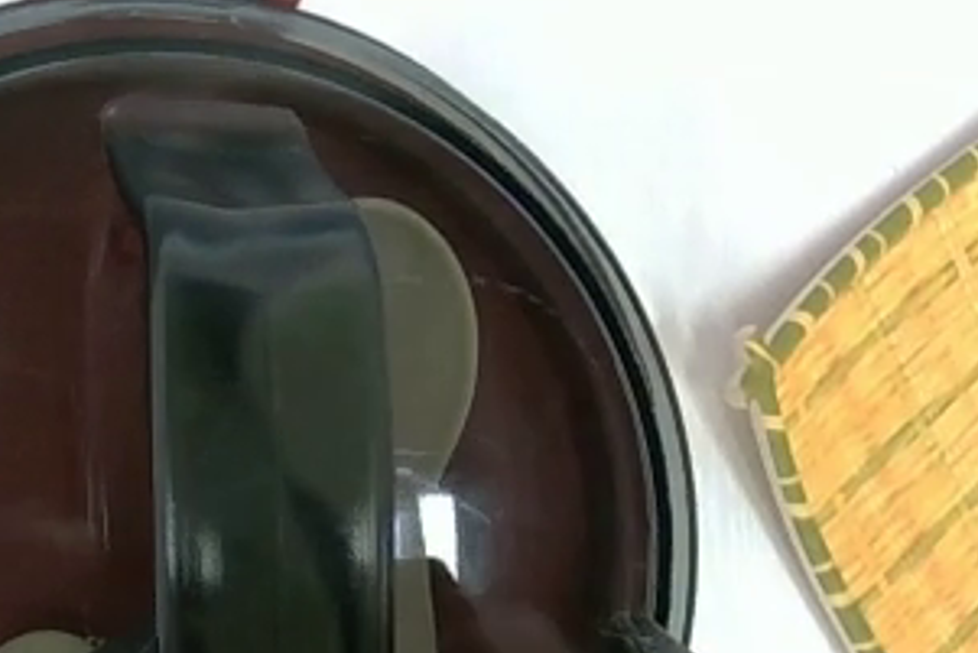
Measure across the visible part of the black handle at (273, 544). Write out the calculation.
Physical size ~ 2.3 cm
Opposite edges: (156, 553), (396, 536)
Size in the image = sqrt((396 - 156)**2 + (553 - 536)**2) = 241 px
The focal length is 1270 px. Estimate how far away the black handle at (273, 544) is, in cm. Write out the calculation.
Distance from the camera = focal length * physical size / size in the image = 1270 * 2.3 / 241 = 12.1 cm
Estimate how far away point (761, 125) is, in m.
0.391
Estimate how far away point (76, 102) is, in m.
0.155
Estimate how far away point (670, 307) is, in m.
0.383
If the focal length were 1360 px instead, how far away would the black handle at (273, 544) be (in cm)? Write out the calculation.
Distance from the camera = focal length * physical size / size in the image = 1360 * 2.3 / 241 = 13.0 cm
